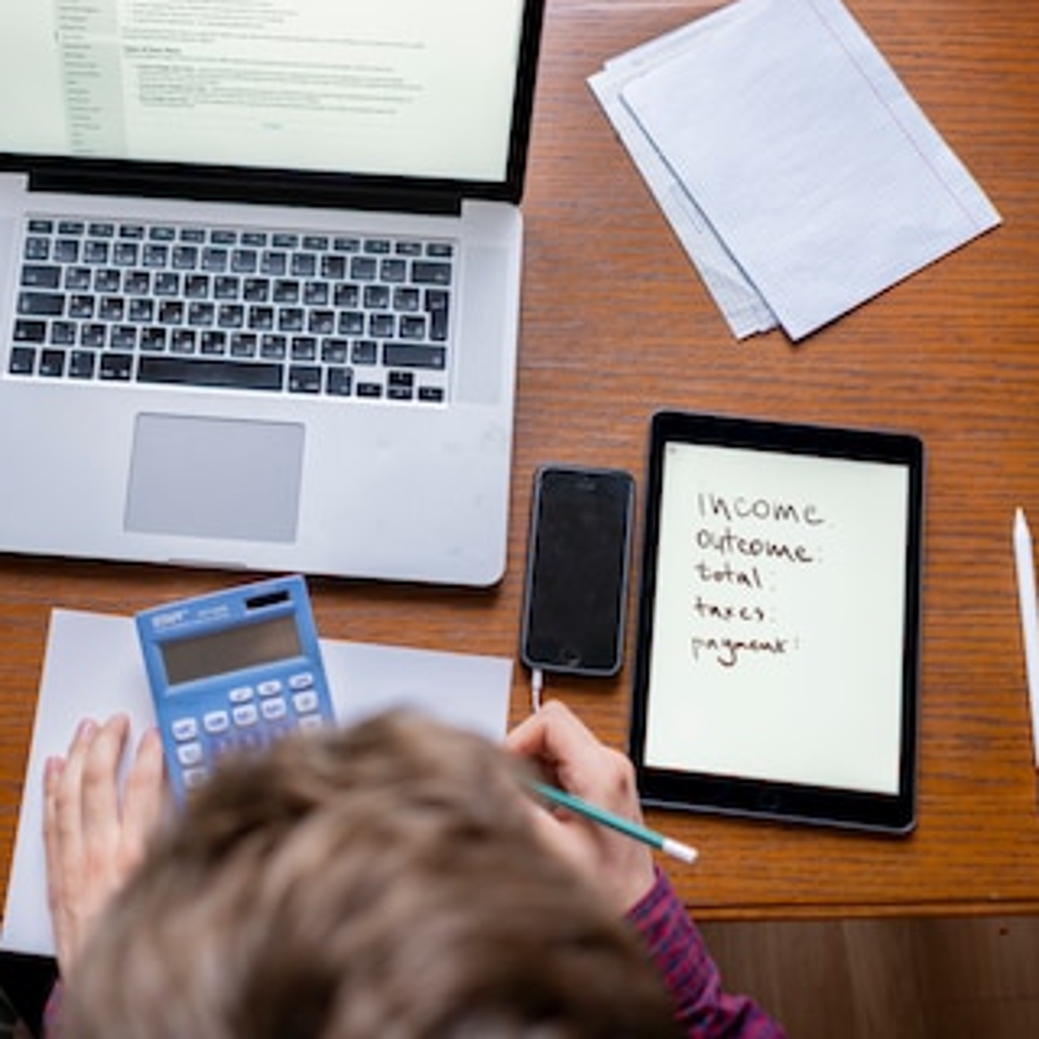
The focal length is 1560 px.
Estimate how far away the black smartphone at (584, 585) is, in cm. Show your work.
Edge pixels: (585, 468), (569, 676)
Real size across the view: about 11.9 cm
Size in the image = sqrt((585 - 569)^2 + (676 - 468)^2) = 209 px
Depth = focal length * real size / size in the image = 1560 * 11.9 / 209 = 88.8 cm
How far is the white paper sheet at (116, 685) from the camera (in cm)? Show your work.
Edge pixels: (31, 723), (509, 723)
Real size across the view: about 26.8 cm
Size in the image = 509 - 31 = 478 px
Depth = focal length * real size / size in the image = 1560 * 26.8 / 478 = 87.5 cm
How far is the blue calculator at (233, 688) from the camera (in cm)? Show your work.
Edge pixels: (139, 613), (181, 801)
Real size across the view: about 10.6 cm
Size in the image = sqrt((181 - 139)^2 + (801 - 613)^2) = 193 px
Depth = focal length * real size / size in the image = 1560 * 10.6 / 193 = 85.7 cm
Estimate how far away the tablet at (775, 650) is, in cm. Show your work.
Edge pixels: (775, 422), (775, 823)
Real size across the view: about 22.5 cm
Size in the image = 823 - 422 = 401 px
Depth = focal length * real size / size in the image = 1560 * 22.5 / 401 = 87.5 cm
